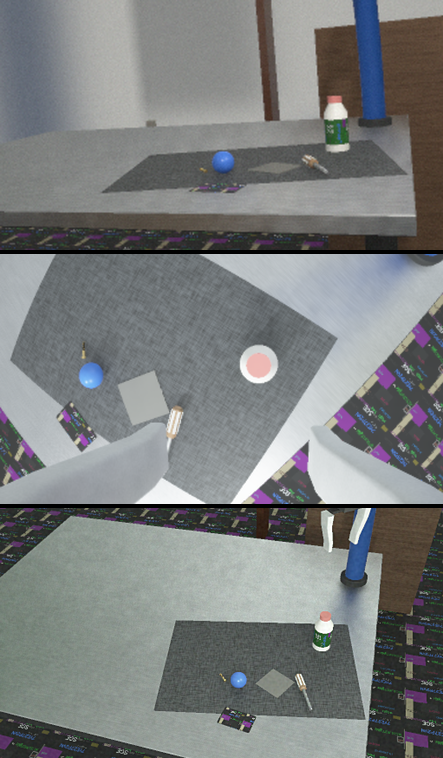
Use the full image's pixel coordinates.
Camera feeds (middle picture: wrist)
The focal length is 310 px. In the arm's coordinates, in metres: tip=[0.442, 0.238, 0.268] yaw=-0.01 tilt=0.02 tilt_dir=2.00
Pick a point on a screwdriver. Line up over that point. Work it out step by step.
Screwdriver: at (173, 424)
Where the gripper would land: (253, 382)
Gap right in the image: about -0.130 m
Gap up in the image: about -0.077 m
Image right, in the arm's axes = (cos(yaw), sin(yaw)) = (cos(-0.01), sin(-0.01)) = (1.000, -0.010)
Image up, in the arm's axes = (-sin(yaw), cos(yaw)) = (0.010, 1.000)
Move = gap right * image right + gap up * image up = -0.130 * (1.000, -0.010) + (-0.077) * (0.010, 1.000) = (-0.131, -0.076) m
New position = tip + move = (0.442, 0.238) + (-0.131, -0.076) = (0.311, 0.162) m
Distance to move = sqrt((-0.131)^2 + (-0.076)^2) = 0.151 m
Lined up to begin with (within 0.02 m)? 0.151 >= 0.02, so no
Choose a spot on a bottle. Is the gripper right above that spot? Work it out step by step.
Bottle: at (259, 363)
Where the gripper would land: (253, 382)
Gap right in the image: about 0.008 m
Gap up in the image: about 0.026 m
Image right, in the arm's axes = (cos(yaw), sin(yaw)) = (cos(-0.01), sin(-0.01)) = (1.000, -0.010)
Image up, in the arm's axes = (-sin(yaw), cos(yaw)) = (0.010, 1.000)
Move = gap right * image right + gap up * image up = 0.008 * (1.000, -0.010) + 0.026 * (0.010, 1.000) = (0.008, 0.026) m
New position = tip + move = (0.442, 0.238) + (0.008, 0.026) = (0.450, 0.264) m
Distance to move = sqrt(0.008^2 + 0.026^2) = 0.027 m
Lined up (within 0.02 m)? 0.027 >= 0.02, so no
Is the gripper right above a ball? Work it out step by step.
Ball: at (91, 375)
Where the gripper would land: (253, 382)
Gap right in the image: about -0.266 m
Gap up in the image: about 0.001 m
Image right, in the arm's axes = (cos(yaw), sin(yaw)) = (cos(-0.01), sin(-0.01)) = (1.000, -0.010)
Image up, in the arm's axes = (-sin(yaw), cos(yaw)) = (0.010, 1.000)
Move = gap right * image right + gap up * image up = -0.266 * (1.000, -0.010) + 0.001 * (0.010, 1.000) = (-0.266, 0.004) m
New position = tip + move = (0.442, 0.238) + (-0.266, 0.004) = (0.176, 0.242) m
Distance to move = sqrt((-0.266)^2 + 0.004^2) = 0.266 m
Lined up (within 0.02 m)? 0.266 >= 0.02, so no
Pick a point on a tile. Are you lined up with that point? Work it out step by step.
Tile: at (143, 398)
Where the gripper would land: (253, 382)
Gap right in the image: about -0.187 m
Gap up in the image: about -0.040 m
Image right, in the arm's axes = (cos(yaw), sin(yaw)) = (cos(-0.01), sin(-0.01)) = (1.000, -0.010)
Image up, in the arm's axes = (-sin(yaw), cos(yaw)) = (0.010, 1.000)
Move = gap right * image right + gap up * image up = -0.187 * (1.000, -0.010) + (-0.040) * (0.010, 1.000) = (-0.187, -0.038) m
New position = tip + move = (0.442, 0.238) + (-0.187, -0.038) = (0.255, 0.200) m
Distance to move = sqrt((-0.187)^2 + (-0.038)^2) = 0.191 m
Lined up (within 0.02 m)? 0.191 >= 0.02, so no
